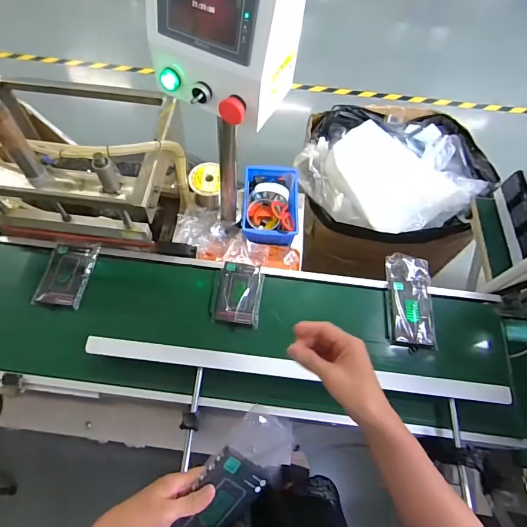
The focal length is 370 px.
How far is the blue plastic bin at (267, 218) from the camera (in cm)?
94.9
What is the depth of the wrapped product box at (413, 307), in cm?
79.2
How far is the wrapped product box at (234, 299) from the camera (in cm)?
78.1
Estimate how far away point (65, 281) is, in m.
0.782
